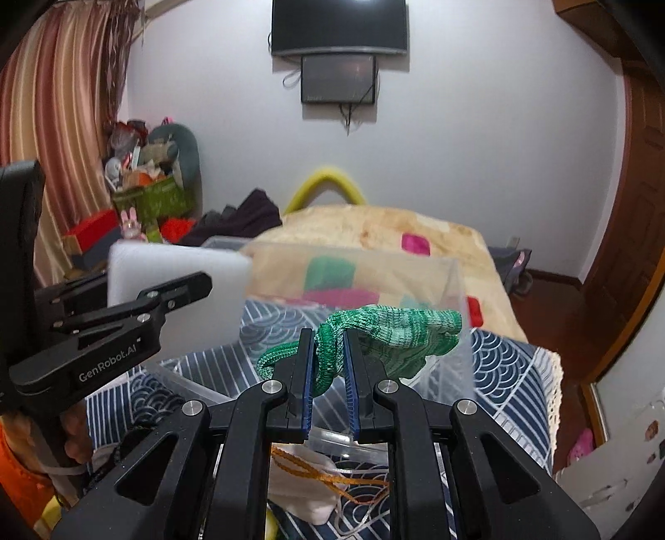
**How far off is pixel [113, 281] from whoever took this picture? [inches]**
5.1 in

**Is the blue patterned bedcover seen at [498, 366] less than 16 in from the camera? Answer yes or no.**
Yes

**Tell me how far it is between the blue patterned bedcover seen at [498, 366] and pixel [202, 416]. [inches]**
9.2 in

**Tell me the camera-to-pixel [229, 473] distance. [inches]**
1.7 in

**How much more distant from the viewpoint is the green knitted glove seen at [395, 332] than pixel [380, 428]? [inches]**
2.3 in

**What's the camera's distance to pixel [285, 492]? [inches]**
4.2 in

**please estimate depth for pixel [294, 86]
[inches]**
44.9 in

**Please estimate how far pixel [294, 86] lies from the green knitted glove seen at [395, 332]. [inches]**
59.2 in

